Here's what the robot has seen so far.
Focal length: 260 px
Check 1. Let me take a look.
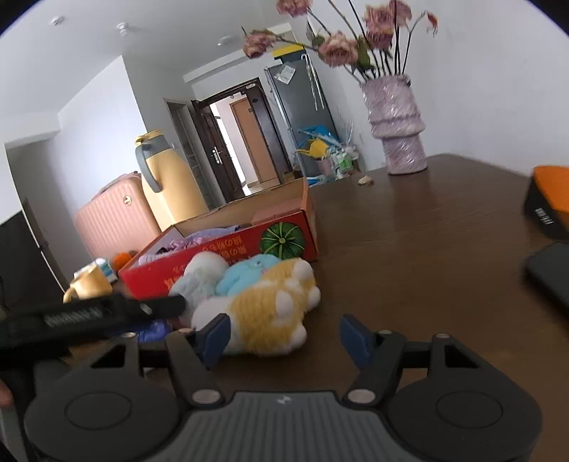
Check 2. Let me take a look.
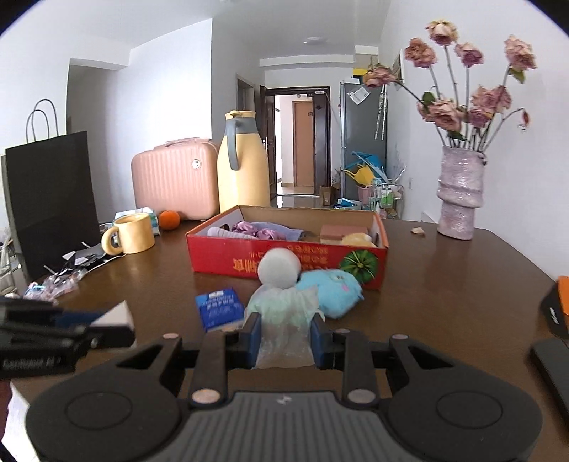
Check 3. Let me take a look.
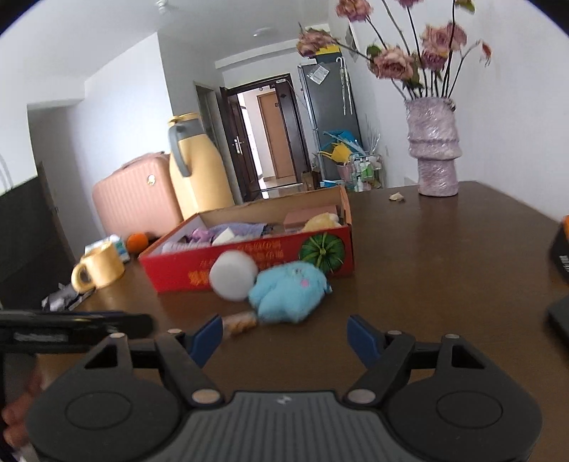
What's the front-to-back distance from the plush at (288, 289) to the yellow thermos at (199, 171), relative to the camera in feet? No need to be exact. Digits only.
1

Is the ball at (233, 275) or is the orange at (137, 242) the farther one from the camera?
orange

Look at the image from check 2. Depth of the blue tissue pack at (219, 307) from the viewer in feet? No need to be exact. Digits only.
1

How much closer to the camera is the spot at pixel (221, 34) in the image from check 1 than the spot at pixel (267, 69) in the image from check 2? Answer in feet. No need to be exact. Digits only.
5

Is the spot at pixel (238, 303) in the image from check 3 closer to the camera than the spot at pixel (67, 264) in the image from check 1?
yep

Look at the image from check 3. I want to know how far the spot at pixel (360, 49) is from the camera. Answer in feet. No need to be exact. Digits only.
5

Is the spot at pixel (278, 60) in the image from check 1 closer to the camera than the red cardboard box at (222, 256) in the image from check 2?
nope

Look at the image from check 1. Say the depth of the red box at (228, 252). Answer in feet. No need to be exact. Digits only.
1

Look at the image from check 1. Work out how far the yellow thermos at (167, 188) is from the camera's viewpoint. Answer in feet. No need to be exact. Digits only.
2

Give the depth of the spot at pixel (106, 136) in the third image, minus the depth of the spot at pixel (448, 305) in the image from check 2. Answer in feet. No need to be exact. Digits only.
7

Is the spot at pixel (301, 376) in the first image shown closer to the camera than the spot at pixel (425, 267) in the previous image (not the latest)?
yep

